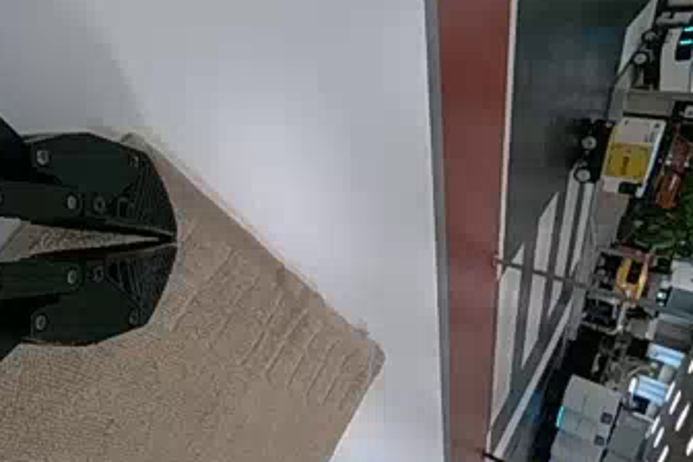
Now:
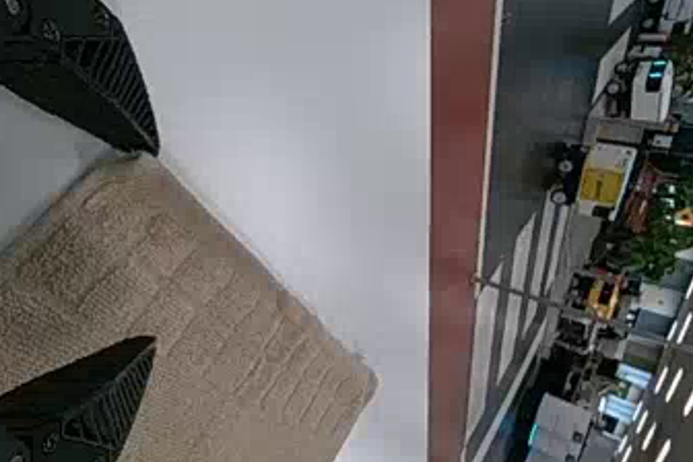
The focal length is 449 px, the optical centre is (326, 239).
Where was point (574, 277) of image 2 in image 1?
[601, 256]
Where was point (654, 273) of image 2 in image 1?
[686, 250]
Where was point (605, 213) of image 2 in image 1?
[632, 190]
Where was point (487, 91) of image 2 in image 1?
[504, 69]
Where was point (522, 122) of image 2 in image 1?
[542, 99]
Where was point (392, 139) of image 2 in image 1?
[388, 120]
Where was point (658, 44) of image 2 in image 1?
[689, 8]
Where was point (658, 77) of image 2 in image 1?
[689, 44]
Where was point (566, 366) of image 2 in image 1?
[593, 347]
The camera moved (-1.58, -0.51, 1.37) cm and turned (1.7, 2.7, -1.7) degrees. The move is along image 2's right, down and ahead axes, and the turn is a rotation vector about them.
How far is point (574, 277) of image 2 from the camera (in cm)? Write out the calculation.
In image 1: (601, 256)
Lens distortion: small
Without the rotation = (601, 256) rotated by (-1.7, -2.7, 1.7) degrees = (572, 276)
Disparity in x = 572 − 574 = -2 px, too small to triangulate
Depth ≈ 763.3 cm
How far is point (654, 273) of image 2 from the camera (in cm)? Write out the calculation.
In image 1: (686, 250)
Lens distortion: small
Without the rotation = (686, 250) rotated by (-1.7, -2.7, 1.7) degrees = (652, 273)
Disparity in x = 652 − 654 = -2 px, too small to triangulate
Depth ≈ 898.9 cm
